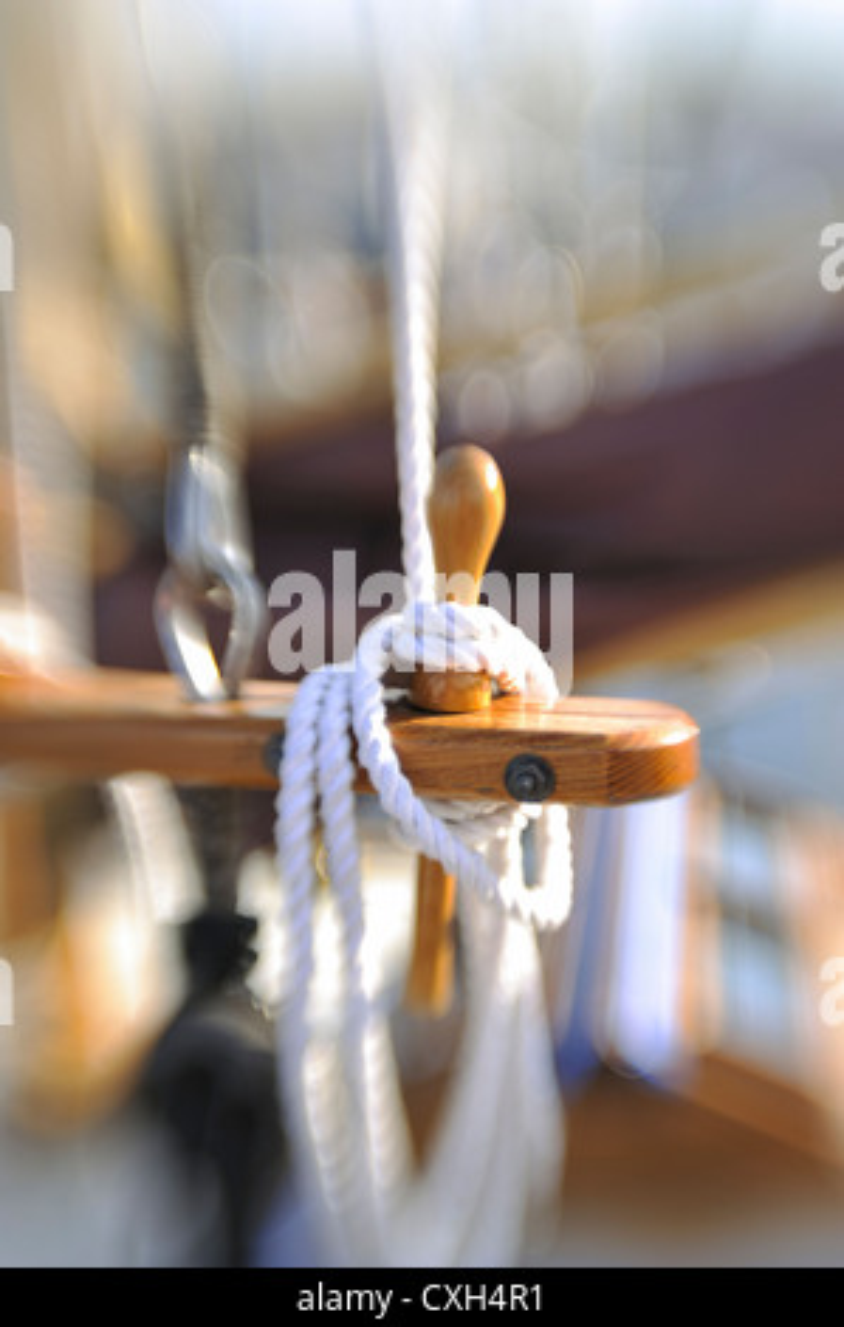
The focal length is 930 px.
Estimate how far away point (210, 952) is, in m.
0.55
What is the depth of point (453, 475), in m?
0.40
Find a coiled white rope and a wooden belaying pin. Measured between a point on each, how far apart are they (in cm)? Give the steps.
Coiled white rope: at (498, 981), depth ≈ 47.2 cm
Wooden belaying pin: at (453, 687), depth ≈ 40.1 cm
Difference across the image ≈ 15.2 cm
Depth difference = 47.2 − 40.1 = 7.1 cm
Total distance = √(difference across the image² + depth difference²) = √(15.2² + 7.1²) = 16.8 cm
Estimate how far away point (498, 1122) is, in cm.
51.5
